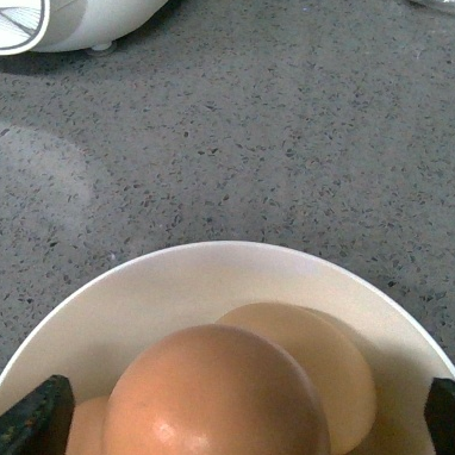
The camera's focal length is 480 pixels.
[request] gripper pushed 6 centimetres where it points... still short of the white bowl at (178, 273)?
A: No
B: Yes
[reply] A
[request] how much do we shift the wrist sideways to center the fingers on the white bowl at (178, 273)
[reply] Left: 1.5 centimetres
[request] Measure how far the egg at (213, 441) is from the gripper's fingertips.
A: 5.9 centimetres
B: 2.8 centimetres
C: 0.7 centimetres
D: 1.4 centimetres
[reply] B
